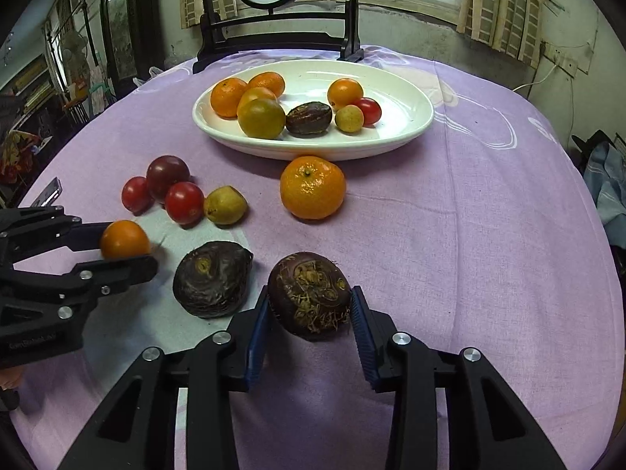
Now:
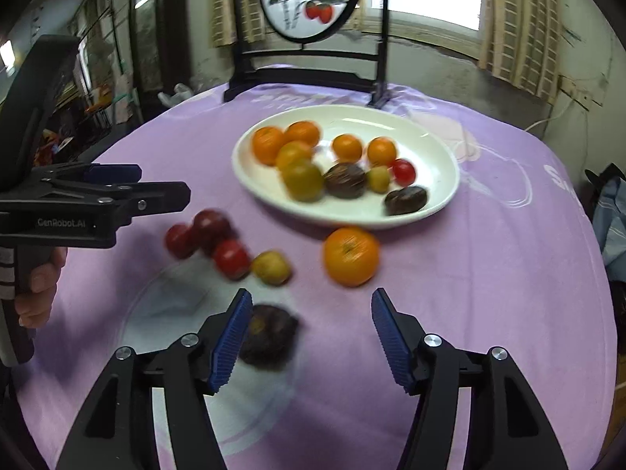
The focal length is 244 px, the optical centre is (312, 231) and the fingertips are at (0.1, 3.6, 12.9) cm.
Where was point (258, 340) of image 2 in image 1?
[201, 281]
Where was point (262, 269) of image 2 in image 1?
[212, 204]
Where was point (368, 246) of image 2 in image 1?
[330, 171]
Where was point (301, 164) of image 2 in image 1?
[260, 104]
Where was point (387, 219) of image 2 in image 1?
[350, 144]
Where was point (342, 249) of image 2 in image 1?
[300, 176]
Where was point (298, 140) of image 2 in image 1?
[259, 86]
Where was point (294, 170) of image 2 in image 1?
[253, 109]
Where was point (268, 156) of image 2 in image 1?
[230, 106]
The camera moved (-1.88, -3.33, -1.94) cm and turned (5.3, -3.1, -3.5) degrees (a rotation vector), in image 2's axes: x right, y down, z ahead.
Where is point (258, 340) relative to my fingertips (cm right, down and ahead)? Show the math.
Same point in image 1: (201, 281)
Lens distortion: small
With the camera's turn undone = (201, 281) rotated by (-5.3, 3.1, 3.5) degrees = (211, 297)
Shift in x = 211 − 258 = -47 px
Pixels from centre = 211 − 312 = -101 px
Depth = (focal length × move right − pixels from centre × move ahead) / shift = (244 × (-1.88) − (-101) × (-1.94)) / (-47) = (-458.72 − 195.94) / (-47) = -654.66 / (-47) = 13.9 cm
Right of the camera ≈ -3.4 cm
Down from the camera ≈ 6.8 cm
From the fingertips = (right, down, depth) − fingertips = (-3.4, 6.8, 13.9) − (0.1, 3.6, 12.9) = (-3.5, 3.2, 1.0) cm
Would the fingertips close on that exact spot? no
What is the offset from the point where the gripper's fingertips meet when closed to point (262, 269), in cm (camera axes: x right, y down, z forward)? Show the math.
Same point in image 1: (212, 204)
Lens distortion: small
With the camera's turn undone = (212, 204) rotated by (-5.3, 3.1, 3.5) degrees = (229, 222)
Shift in y = 222 − 269 = -47 px
Pixels from centre = 222 − 231 = -9 px
Depth = (focal length × move down − pixels from centre × move ahead) / shift = (244 × (-3.33) − (-9) × (-1.94)) / (-47) = (-812.52 − 17.46) / (-47) = -829.98 / (-47) = 17.7 cm
Right of the camera = (x − centre x) × depth / focal length = (262 − 312) × 17.7 / 244 = -3.6 cm
Down from the camera = (y − centre y) × depth / focal length = (269 − 231) × 17.7 / 244 = 2.8 cm
From the fingertips = (right, down, depth) − fingertips = (-3.6, 2.8, 17.7) − (0.1, 3.6, 12.9) = (-3.7, -0.8, 4.8) cm
Would the fingertips close on that exact spot? no
